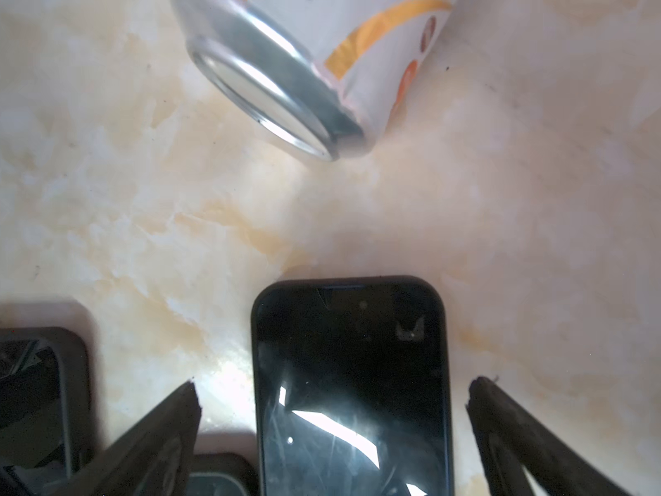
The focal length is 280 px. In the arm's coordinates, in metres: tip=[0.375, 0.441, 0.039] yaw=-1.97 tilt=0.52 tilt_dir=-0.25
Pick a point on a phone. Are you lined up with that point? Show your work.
Phone: at (349, 339)
Where the gripper would land: (333, 375)
Gap right in the picture ≈ 0.006 m
Gap up in the picture ≈ 0.013 m
Picture right, in the arm's axes = (cos(yaw), sin(yaw)) = (cos(-1.97), sin(-1.97)) = (-0.389, -0.921)
Picture up, in the arm's axes = (-sin(yaw), cos(yaw)) = (0.921, -0.389)
Move = gap right × picture right + gap up × picture up = 0.006 × (-0.389, -0.921) + 0.013 × (0.921, -0.389) = (0.010, -0.011) m
Goal = tip + move = (0.375, 0.441) + (0.010, -0.011) = (0.385, 0.430) m
Length of the move = √(0.010² + (-0.011)²) = 0.015 m
Lined up (within 0.02 m)? 0.015 < 0.02, so yes
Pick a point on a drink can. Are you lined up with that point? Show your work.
Drink can: at (316, 64)
Where the gripper would land: (333, 375)
Gap right in the picture ≈ 0.001 m
Gap up in the picture ≈ 0.082 m
Picture right, in the arm's axes = (cos(yaw), sin(yaw)) = (cos(-1.97), sin(-1.97)) = (-0.389, -0.921)
Picture up, in the arm's axes = (-sin(yaw), cos(yaw)) = (0.921, -0.389)
Move = gap right × picture right + gap up × picture up = 0.001 × (-0.389, -0.921) + 0.082 × (0.921, -0.389) = (0.075, -0.033) m
Goal = tip + move = (0.375, 0.441) + (0.075, -0.033) = (0.450, 0.408) m
Length of the move = √(0.075² + (-0.033)²) = 0.082 m
Lined up (within 0.02 m)? 0.082 ≥ 0.02, so no
